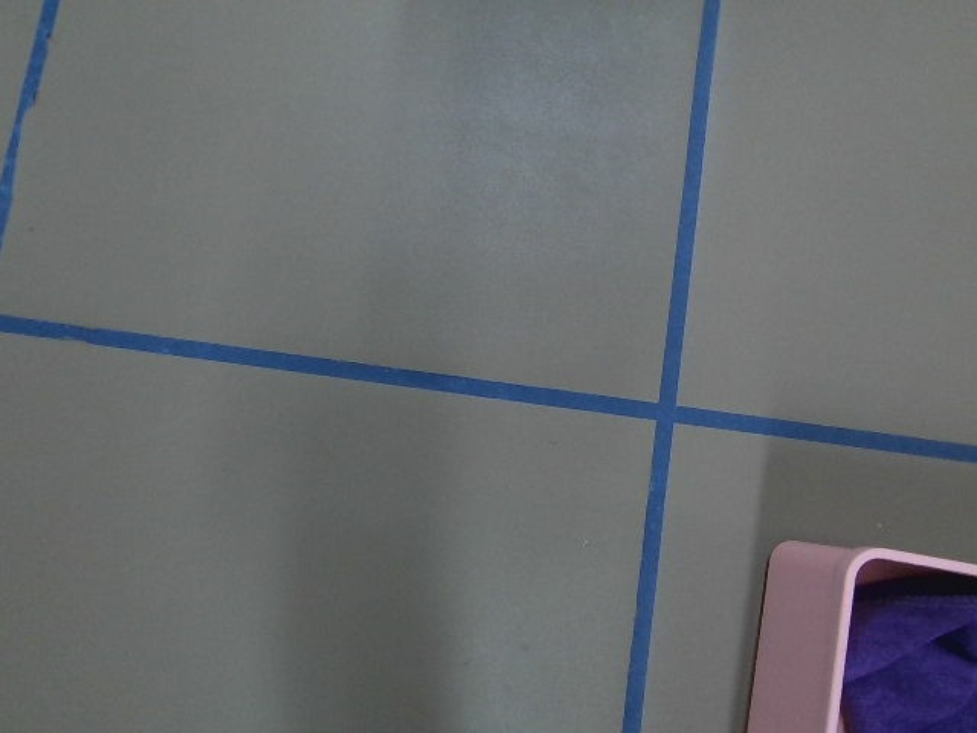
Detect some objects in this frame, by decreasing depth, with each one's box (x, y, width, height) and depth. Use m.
- purple cloth: [843, 574, 134, 159]; 0.363 m
- pink plastic bin: [748, 542, 229, 191]; 0.327 m

